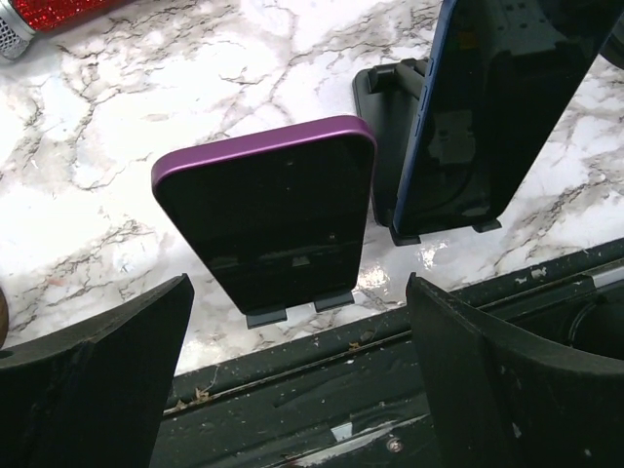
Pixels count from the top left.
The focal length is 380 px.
[request] Which side of centre, left or right, is the only one the red microphone at (24, 19) is absent from?
[reply] Right
[request] Camera's-eye view: which sideways move, right or left, would risk hitting the red microphone at (24, 19)?
[reply] Left
